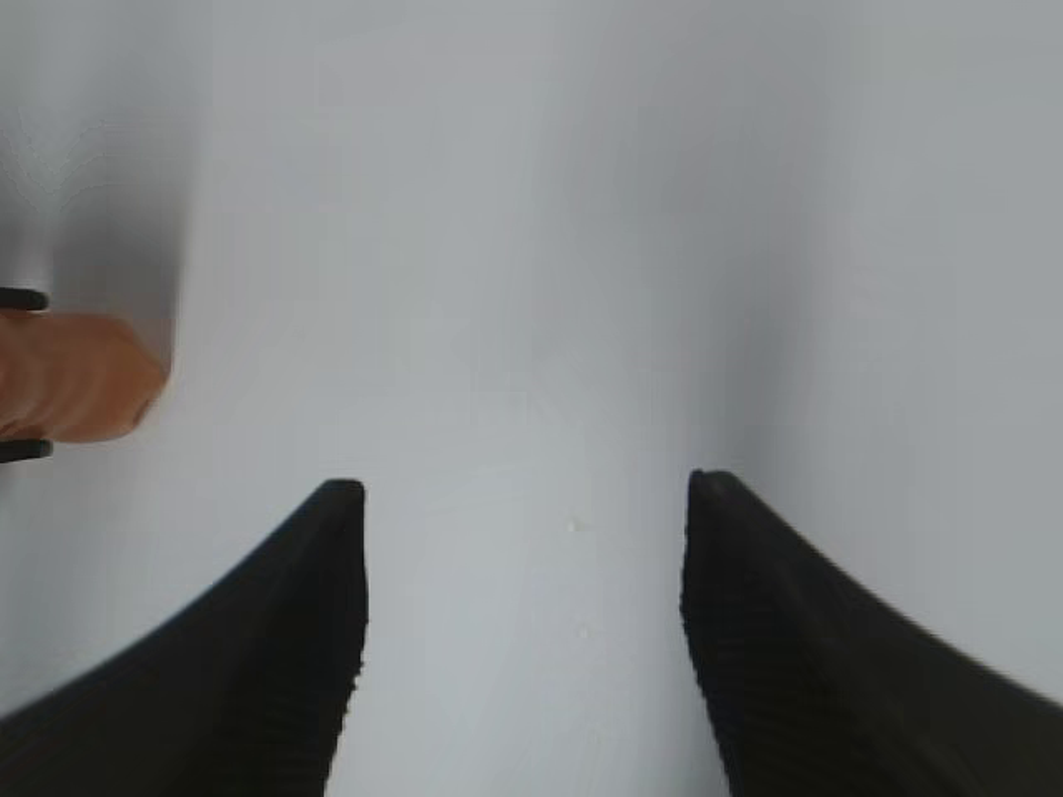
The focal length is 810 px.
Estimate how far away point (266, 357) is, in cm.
39.9
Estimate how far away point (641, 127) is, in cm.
38.9
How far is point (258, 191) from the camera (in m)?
0.40
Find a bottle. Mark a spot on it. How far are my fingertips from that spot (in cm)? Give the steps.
Where the fingertips would meet: pixel (527, 538), depth ≈ 12.1 cm
Bottle: pixel (75, 379), depth ≈ 35.2 cm
Ahead = object depth - fingertip depth = 35.2 - 12.1 = 23.1 cm
Right of the fingertips ≈ -19.6 cm
Down from the fingertips ≈ -2.0 cm
Distance = √(ahead² + right² + down²) = √(23.1² + (-19.6)² + (-2.0)²) = 30.4 cm
